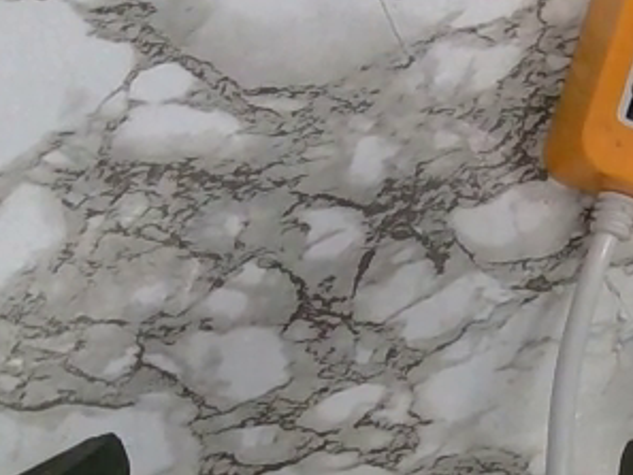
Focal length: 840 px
### 60 cm — is the spot at pixel (376, 248) closer than that to the camera? True or false?
true

### From this vantage point, how far off is the spot at pixel (335, 363)?
24.7 cm

### Give the depth of the spot at pixel (199, 320) relative to the camera.
24.4 cm

### Please give distance of the spot at pixel (376, 248) from the spot at pixel (199, 320).
5.5 cm

### Can you measure the spot at pixel (335, 363) to the spot at pixel (135, 454)?
6.4 cm

### Report the depth value at the spot at pixel (273, 239).
24.7 cm

